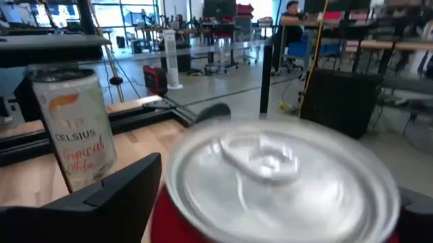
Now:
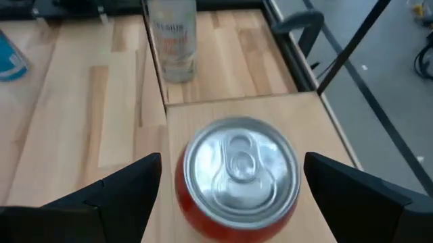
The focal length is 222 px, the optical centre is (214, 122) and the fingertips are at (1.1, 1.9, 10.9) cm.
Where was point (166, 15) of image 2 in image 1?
[72, 123]
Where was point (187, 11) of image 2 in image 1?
[97, 112]
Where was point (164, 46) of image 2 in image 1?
[74, 161]
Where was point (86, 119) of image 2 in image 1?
out of view
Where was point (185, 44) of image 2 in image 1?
[101, 151]
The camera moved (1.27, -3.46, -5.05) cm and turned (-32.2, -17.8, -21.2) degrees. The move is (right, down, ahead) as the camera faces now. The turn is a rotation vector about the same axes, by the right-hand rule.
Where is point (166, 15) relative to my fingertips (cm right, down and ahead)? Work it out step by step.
Same point in image 1: (72, 123)
Lens distortion: small
Corrected for the turn = (72, 123) rotated by (32.2, 17.8, 21.2) degrees = (169, -52)
Parallax in y = -52 - 15 = -67 px
Pixels from centre = -52 - 122 = -174 px
Depth = (focal length · move down - pixels from centre · move ahead) / parallax = (222 · (-3.46) - (-174) · (-5.05)) / (-67) = (-768.12 - 878.7) / (-67) = -1646.82 / (-67) = 24.6 cm
Right of the camera = (x - centre x) · depth / focal length = (166 - 214) · 24.6 / 222 = -5.3 cm
Down from the camera = (y - centre y) · depth / focal length = (15 - 122) · 24.6 / 222 = -11.9 cm
From the fingertips = (right, down, depth) - fingertips = (-5.3, -11.9, 24.6) - (1.1, 1.9, 10.9) = (-6.4, -13.8, 13.7) cm
Is that point where the fingertips would close? no
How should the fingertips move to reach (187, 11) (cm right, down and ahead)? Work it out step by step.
Same point in image 1: (97, 112)
Lens distortion: small
Corrected for the turn = (97, 112) rotated by (32.2, 17.8, 21.2) degrees = (195, -59)
Parallax in y = -59 - 11 = -70 px
Pixels from centre = -59 - 122 = -181 px
Depth = (focal length · move down - pixels from centre · move ahead) / parallax = (222 · (-3.46) - (-181) · (-5.05)) / (-70) = (-768.12 - 914.05) / (-70) = -1682.17 / (-70) = 24.0 cm
Right of the camera ≈ -3.0 cm
Down from the camera ≈ -12.2 cm
From the fingertips = (right, down, depth) - fingertips = (-3.0, -12.2, 24.0) - (1.1, 1.9, 10.9) = (-4.1, -14.1, 13.1) cm
Is that point where the fingertips would close? no
